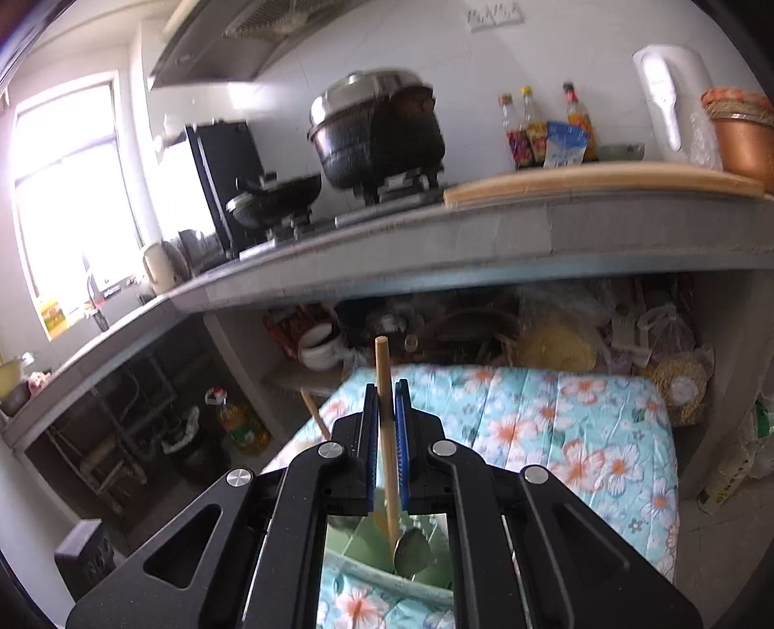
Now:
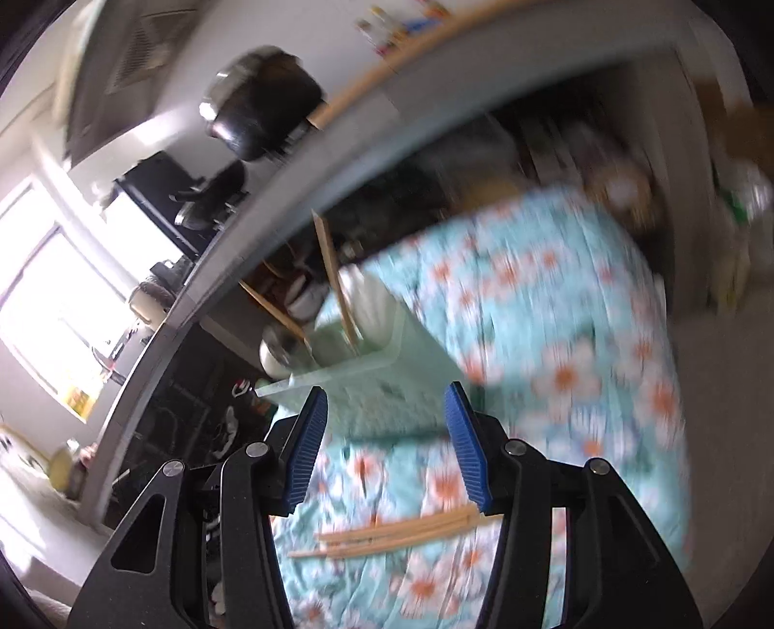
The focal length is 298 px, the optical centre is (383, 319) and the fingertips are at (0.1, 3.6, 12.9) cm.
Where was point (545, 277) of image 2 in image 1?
[610, 485]
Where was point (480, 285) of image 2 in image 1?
[546, 468]
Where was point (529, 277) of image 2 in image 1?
[595, 479]
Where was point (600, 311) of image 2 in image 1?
[643, 541]
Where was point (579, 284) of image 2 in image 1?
[635, 503]
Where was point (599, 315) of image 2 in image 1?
[641, 545]
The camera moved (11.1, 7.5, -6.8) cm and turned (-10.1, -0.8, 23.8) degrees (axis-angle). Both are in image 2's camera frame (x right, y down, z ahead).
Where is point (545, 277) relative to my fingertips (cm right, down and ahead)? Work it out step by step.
Same point in image 1: (610, 485)
Lens distortion: too large to triangulate
Depth ≈ 29.3 cm
Right of the camera ≈ 18.0 cm
Down from the camera ≈ -4.7 cm
Offset = (right, down, depth) − fingertips = (18.0, -4.7, 29.3) − (0.1, 3.6, 12.9) = (17.9, -8.3, 16.4) cm
Would the fingertips close on that exact spot? no
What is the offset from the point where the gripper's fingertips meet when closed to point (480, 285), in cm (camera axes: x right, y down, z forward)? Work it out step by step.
Same point in image 1: (546, 468)
Lens distortion: too large to triangulate
Depth ≈ 35.1 cm
Right of the camera ≈ 11.8 cm
Down from the camera ≈ -4.2 cm
Offset = (right, down, depth) − fingertips = (11.8, -4.2, 35.1) − (0.1, 3.6, 12.9) = (11.7, -7.8, 22.2) cm
Would the fingertips close on that exact spot? no
